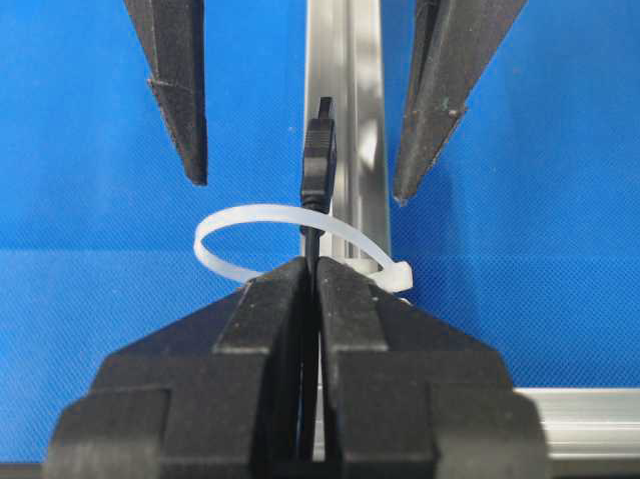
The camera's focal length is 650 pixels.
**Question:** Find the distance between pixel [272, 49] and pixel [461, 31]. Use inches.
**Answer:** My estimate is 7.4in.

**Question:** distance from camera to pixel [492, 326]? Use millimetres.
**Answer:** Depth: 225mm.

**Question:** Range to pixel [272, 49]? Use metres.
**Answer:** Roughly 0.292m.

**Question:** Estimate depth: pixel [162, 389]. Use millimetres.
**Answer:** That's 73mm.

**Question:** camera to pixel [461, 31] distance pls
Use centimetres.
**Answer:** Approximately 11.6cm.

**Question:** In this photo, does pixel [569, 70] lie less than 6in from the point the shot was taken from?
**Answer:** No

